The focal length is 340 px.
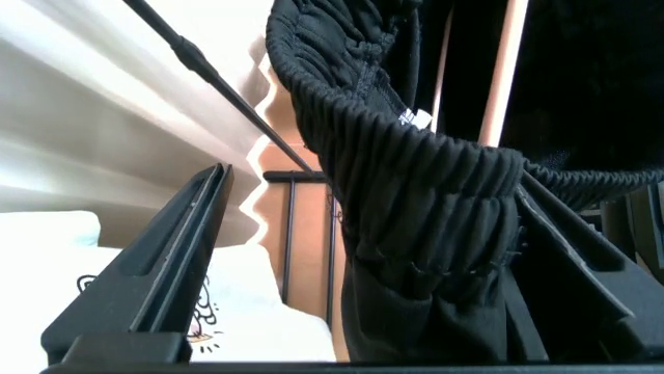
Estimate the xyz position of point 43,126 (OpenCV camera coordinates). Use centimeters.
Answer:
(-44.6, -9.4, 51.8)

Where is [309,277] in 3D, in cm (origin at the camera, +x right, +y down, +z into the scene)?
(-7.2, 32.5, 120.5)

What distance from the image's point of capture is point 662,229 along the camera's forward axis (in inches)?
12.04

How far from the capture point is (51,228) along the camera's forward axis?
0.470 m

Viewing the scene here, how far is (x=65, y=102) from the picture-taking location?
0.524m

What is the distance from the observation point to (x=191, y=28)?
86.0 centimetres

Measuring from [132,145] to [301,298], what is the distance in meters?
0.763

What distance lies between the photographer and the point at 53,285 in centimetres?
37.7

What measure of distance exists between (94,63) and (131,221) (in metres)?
0.282

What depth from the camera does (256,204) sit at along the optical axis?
131.0 centimetres

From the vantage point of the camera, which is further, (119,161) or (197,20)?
(197,20)

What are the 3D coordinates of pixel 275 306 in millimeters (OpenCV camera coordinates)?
(-132, 292, 820)

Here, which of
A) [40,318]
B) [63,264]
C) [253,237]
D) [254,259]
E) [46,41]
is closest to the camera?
[40,318]

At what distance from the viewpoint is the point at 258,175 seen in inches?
50.82

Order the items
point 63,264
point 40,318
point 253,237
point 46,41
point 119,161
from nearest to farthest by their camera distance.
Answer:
1. point 40,318
2. point 63,264
3. point 46,41
4. point 119,161
5. point 253,237

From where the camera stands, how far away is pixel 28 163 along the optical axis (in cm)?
48.4

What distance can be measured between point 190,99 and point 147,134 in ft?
0.810

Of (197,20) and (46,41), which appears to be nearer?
(46,41)

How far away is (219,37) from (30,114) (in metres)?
0.615

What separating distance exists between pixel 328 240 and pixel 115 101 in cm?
80.4

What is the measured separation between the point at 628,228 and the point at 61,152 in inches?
31.94

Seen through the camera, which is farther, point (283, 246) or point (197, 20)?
point (283, 246)

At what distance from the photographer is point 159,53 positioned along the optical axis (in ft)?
2.470
